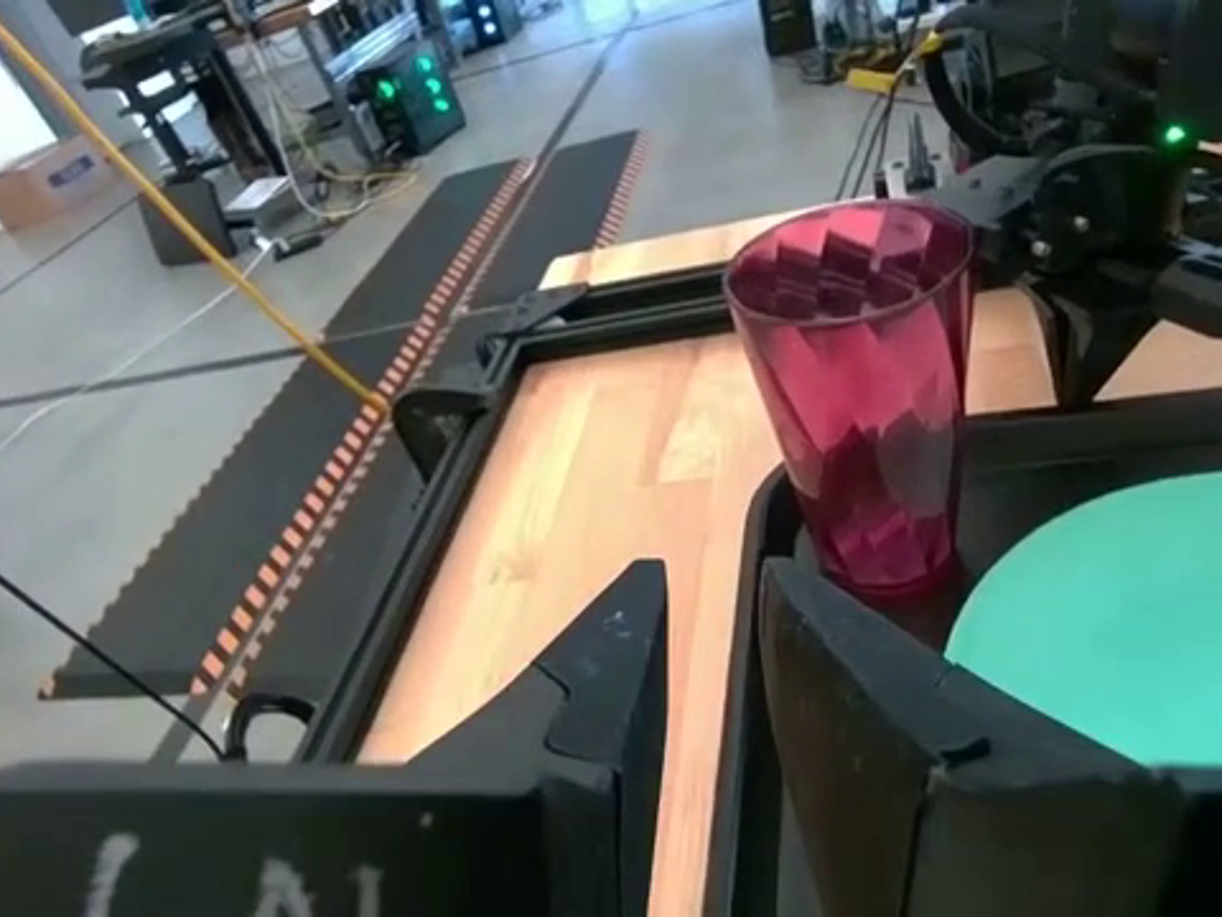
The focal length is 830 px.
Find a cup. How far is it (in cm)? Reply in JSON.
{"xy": [864, 383], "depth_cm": 29.3}
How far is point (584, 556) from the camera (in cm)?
44.4
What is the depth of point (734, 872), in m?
0.277
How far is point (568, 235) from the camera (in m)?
2.988
